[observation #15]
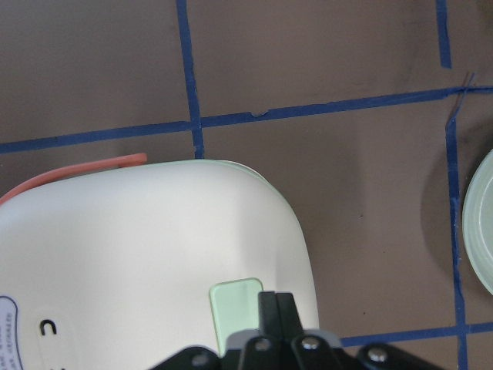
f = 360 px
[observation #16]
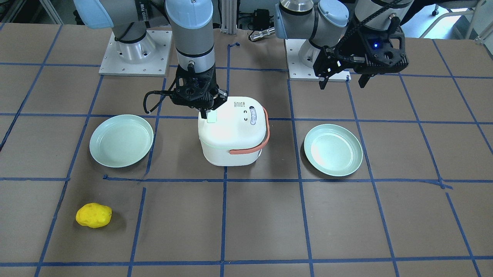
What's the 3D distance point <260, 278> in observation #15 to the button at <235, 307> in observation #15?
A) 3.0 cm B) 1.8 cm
B) 1.8 cm
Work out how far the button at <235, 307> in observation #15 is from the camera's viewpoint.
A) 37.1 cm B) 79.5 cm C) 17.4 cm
C) 17.4 cm
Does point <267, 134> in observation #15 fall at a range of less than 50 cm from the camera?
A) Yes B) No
A) Yes
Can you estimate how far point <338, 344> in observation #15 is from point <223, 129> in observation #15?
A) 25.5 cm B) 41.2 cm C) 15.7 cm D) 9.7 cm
A) 25.5 cm
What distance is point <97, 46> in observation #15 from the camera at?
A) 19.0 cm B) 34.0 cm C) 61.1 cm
B) 34.0 cm
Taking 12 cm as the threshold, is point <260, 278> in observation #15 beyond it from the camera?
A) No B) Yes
B) Yes
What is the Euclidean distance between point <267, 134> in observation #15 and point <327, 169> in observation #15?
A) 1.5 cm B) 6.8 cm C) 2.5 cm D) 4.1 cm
B) 6.8 cm
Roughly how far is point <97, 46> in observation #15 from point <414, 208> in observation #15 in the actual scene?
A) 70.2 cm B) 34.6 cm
B) 34.6 cm
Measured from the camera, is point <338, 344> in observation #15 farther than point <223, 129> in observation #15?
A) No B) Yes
A) No
